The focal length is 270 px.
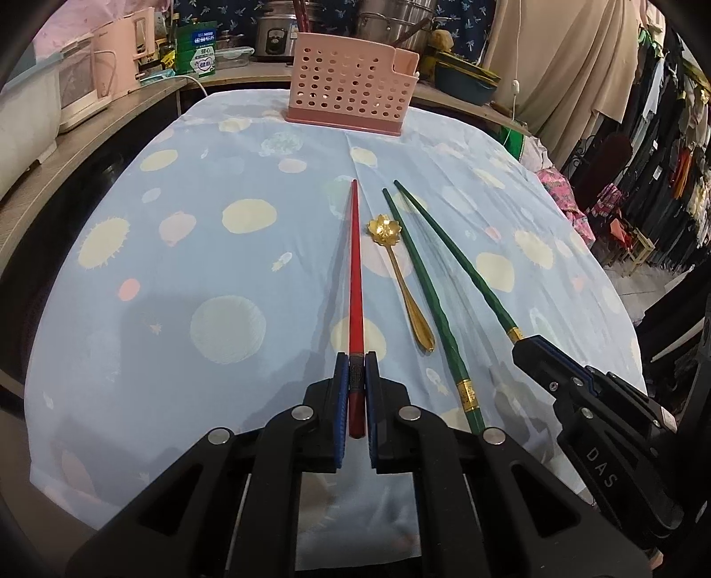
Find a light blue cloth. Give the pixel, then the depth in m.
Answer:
(177, 267), 0.166 m

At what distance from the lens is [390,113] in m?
0.35

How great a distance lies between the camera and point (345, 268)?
0.20 metres

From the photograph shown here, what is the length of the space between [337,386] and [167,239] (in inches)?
7.19

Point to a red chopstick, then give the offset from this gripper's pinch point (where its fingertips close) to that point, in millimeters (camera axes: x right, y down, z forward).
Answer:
(355, 267), offset (0, -49, 49)

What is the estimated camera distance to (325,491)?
0.350 feet

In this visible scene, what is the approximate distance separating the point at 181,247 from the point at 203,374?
0.10m

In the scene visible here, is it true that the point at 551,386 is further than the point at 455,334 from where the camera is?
No

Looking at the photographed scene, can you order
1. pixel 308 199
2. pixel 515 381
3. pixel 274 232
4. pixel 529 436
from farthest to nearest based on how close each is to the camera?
1. pixel 308 199
2. pixel 274 232
3. pixel 515 381
4. pixel 529 436

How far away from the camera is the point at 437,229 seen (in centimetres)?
23.7

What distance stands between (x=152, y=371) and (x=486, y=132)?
112.8 cm

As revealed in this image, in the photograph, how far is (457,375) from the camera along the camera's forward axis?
6.08 inches

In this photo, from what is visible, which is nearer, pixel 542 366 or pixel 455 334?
pixel 542 366

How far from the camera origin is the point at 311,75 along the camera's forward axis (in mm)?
292

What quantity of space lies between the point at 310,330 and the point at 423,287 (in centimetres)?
8.8

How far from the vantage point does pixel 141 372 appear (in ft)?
0.39

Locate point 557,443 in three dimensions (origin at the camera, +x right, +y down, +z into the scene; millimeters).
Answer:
(147, 114, 135)

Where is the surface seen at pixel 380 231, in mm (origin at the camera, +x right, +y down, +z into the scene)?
(19, -45, 215)

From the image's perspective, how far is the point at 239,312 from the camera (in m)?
0.16
